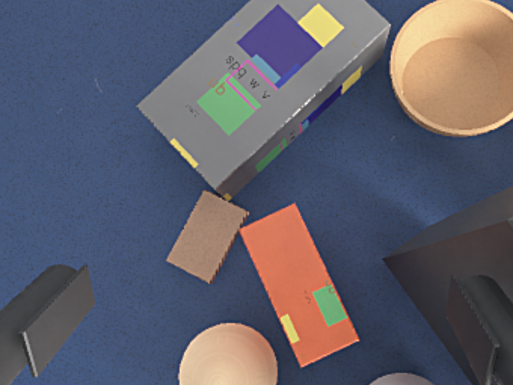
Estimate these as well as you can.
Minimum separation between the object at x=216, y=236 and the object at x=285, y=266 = 24mm
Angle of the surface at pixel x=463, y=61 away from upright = 90 deg
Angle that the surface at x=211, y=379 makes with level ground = 8 deg
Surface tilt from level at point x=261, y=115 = 0 deg
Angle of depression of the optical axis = 76 deg
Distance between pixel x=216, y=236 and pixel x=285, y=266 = 127mm
